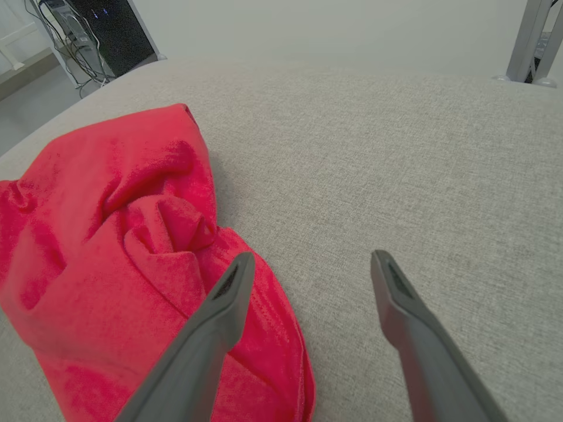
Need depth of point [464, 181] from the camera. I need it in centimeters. 18.0 cm.
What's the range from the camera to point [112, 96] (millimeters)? 444 mm.
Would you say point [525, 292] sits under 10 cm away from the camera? No.
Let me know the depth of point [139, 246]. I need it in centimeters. 15.0 cm.
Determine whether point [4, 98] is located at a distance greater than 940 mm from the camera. Yes.
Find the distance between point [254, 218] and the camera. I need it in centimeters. 20.3 cm.
